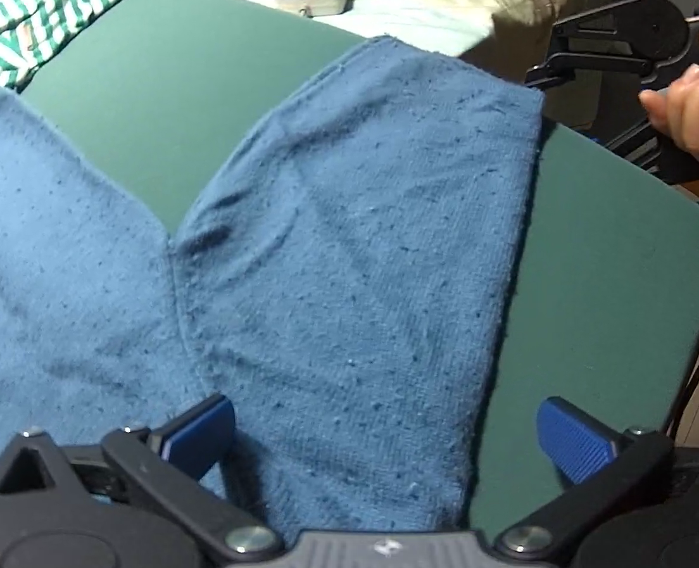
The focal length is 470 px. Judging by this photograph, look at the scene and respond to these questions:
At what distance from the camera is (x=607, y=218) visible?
0.686 feet

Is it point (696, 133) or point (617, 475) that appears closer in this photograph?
point (617, 475)

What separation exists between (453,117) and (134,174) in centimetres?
18.3

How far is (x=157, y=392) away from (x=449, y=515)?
11.5cm

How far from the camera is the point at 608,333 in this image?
0.584 ft

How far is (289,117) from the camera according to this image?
0.24m

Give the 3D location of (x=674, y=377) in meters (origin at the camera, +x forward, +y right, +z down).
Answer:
(0.164, 0.138, 0.041)

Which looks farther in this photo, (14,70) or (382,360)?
(14,70)

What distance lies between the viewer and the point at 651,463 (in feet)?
0.22

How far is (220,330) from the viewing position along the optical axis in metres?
0.18

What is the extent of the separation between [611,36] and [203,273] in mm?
254

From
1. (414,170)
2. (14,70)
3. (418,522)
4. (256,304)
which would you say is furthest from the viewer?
(14,70)

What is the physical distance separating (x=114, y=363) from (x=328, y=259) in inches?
3.95

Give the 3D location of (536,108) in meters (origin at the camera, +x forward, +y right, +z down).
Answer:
(0.238, 0.104, -0.100)

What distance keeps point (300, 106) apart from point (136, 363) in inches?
6.27

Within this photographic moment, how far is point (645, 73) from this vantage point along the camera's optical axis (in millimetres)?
210

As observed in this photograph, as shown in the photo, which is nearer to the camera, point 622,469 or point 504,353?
point 622,469

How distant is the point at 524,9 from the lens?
0.59 metres

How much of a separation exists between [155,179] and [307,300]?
0.411 feet

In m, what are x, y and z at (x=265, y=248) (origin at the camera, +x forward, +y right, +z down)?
(0.204, -0.037, -0.015)

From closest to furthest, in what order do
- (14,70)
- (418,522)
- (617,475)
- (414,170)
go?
(617,475) < (418,522) < (414,170) < (14,70)

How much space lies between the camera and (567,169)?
22.7cm

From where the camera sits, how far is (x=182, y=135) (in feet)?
0.86
